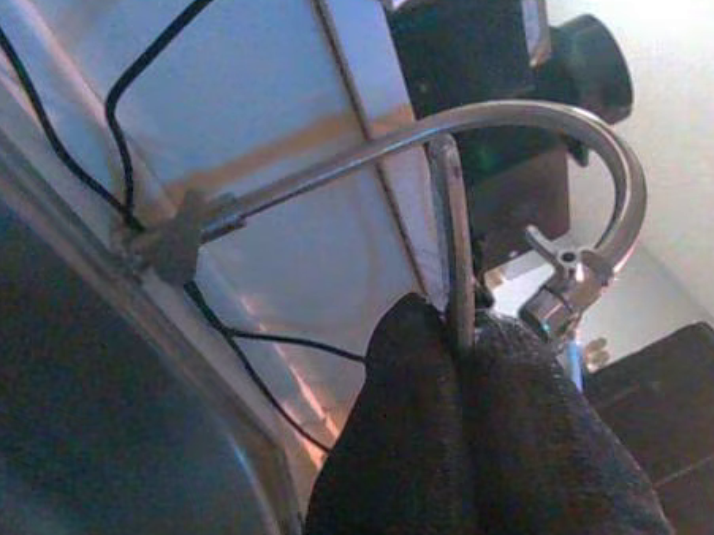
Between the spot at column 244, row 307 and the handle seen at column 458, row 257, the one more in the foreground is the handle seen at column 458, row 257.
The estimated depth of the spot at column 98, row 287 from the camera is 43.4 centimetres.
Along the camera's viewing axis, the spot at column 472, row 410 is 7.2 centimetres out.
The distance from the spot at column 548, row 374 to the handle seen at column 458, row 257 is 2.0 centimetres.
